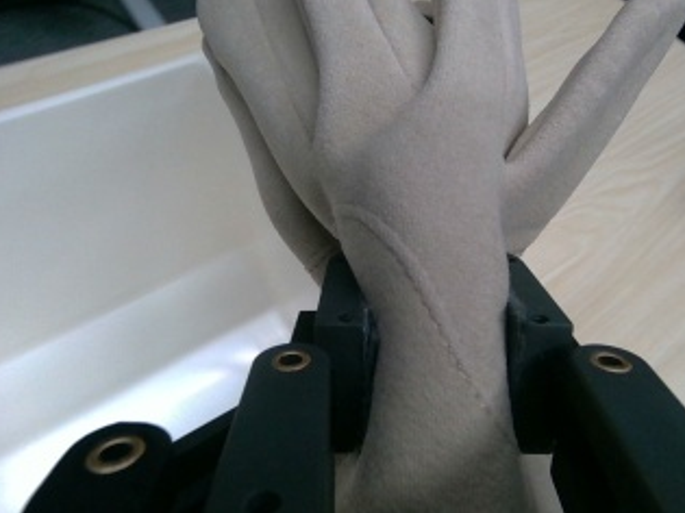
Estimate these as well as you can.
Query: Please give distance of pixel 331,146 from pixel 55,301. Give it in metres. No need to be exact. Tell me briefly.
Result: About 0.23 m, straight-line.
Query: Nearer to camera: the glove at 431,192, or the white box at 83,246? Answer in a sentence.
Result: The glove is closer.
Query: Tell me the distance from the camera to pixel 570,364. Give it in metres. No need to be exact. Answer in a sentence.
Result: That's 0.07 m.
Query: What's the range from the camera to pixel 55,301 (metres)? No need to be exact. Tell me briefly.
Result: Maybe 0.26 m.
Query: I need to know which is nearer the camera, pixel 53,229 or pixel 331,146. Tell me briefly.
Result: Pixel 331,146, I think.
